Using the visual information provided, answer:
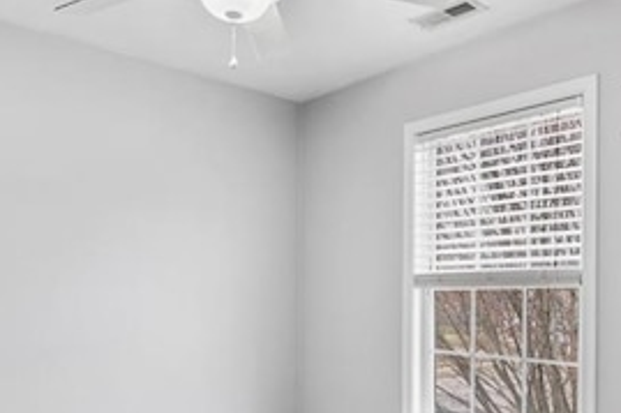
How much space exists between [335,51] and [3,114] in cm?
160

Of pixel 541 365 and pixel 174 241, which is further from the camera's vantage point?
pixel 174 241

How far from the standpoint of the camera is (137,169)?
140 inches

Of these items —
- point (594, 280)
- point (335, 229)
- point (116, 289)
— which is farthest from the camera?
point (335, 229)

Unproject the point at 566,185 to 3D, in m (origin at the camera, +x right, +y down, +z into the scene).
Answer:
(1.10, -0.07, 3.00)

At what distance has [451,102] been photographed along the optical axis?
3.48 metres

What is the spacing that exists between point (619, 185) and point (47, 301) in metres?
2.55

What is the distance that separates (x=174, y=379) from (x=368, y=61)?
77.1 inches

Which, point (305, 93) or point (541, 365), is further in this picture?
point (305, 93)

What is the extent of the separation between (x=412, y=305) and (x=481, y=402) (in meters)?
0.60

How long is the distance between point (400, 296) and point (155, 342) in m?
1.32

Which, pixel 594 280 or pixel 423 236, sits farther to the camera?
pixel 423 236

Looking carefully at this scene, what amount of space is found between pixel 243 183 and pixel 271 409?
136 centimetres

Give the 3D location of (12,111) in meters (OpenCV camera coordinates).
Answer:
(-1.35, -0.41, 3.14)

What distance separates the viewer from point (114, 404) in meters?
3.29

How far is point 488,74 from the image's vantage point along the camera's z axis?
3.33 meters

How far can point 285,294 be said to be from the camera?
4145mm

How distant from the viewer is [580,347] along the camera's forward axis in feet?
9.24

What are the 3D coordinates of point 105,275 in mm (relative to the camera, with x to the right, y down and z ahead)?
(-1027, 356, 3351)

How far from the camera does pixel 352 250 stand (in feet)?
12.9

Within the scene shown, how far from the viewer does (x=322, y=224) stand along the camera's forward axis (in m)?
4.12

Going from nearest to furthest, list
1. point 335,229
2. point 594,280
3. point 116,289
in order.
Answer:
1. point 594,280
2. point 116,289
3. point 335,229

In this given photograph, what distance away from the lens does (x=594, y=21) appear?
2.96 meters
